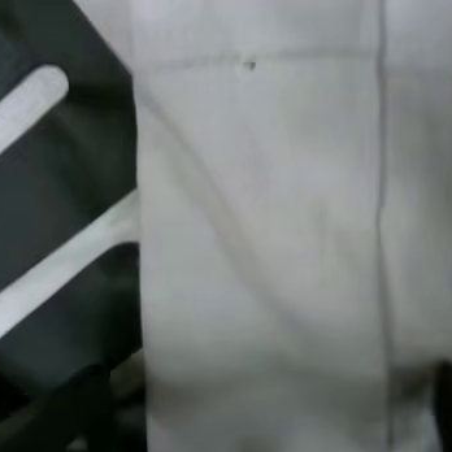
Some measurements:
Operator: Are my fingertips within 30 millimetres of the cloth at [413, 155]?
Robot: No.
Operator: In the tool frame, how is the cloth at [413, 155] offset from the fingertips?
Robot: 29 millimetres to the right, 49 millimetres up, 14 millimetres forward.
